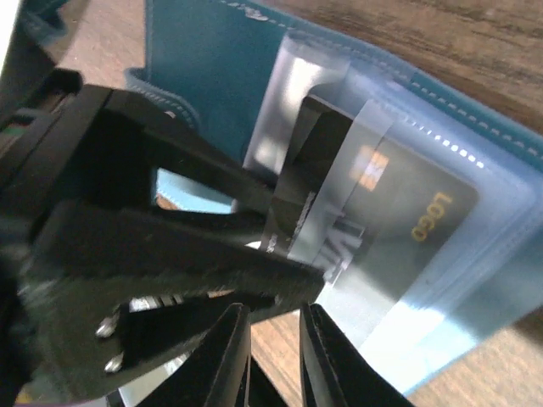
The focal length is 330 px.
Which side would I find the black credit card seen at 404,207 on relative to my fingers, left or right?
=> right
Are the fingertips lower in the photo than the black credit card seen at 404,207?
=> yes
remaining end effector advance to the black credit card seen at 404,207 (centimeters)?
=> 0.9
